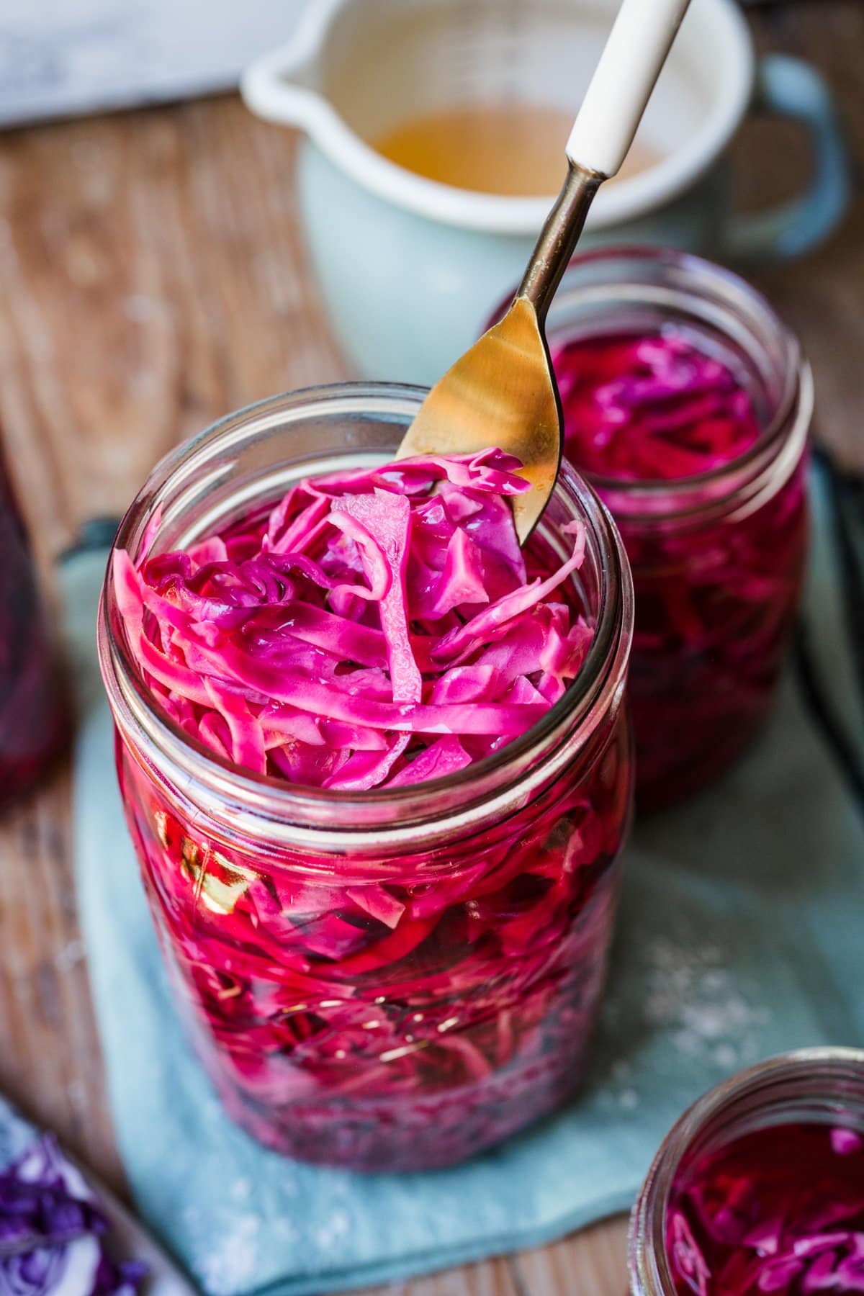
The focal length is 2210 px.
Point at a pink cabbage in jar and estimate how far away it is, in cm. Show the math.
Pixel: (353, 711)
Edge pixels: (353, 472), (405, 1166)
Span in the image = √((405 − 353)² + (1166 − 472)²) = 696 px
Actual span ≈ 12.2 cm
Depth = focal length × actual span ÷ span in the image = 2210 × 12.2 ÷ 696 = 38.7 cm
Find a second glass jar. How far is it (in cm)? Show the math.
Pixel: (703, 516)
Edge pixels: (688, 255), (716, 777)
Span in the image = √((716 − 688)² + (777 − 255)²) = 523 px
Actual span ≈ 11.4 cm
Depth = focal length × actual span ÷ span in the image = 2210 × 11.4 ÷ 523 = 48.2 cm
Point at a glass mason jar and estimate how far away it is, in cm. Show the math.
Pixel: (377, 884)
Edge pixels: (299, 392), (435, 1163)
Span in the image = √((435 − 299)² + (1163 − 392)²) = 783 px
Actual span ≈ 14.1 cm
Depth = focal length × actual span ÷ span in the image = 2210 × 14.1 ÷ 783 = 39.8 cm
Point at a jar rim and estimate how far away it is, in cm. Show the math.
Pixel: (377, 798)
Edge pixels: (101, 600), (626, 643)
Span in the image = √((626 − 101)² + (643 − 600)²) = 527 px
Actual span ≈ 8.9 cm
Depth = focal length × actual span ÷ span in the image = 2210 × 8.9 ÷ 527 = 37.3 cm
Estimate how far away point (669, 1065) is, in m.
0.486
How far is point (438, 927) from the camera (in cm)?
38.2
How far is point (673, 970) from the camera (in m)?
0.500
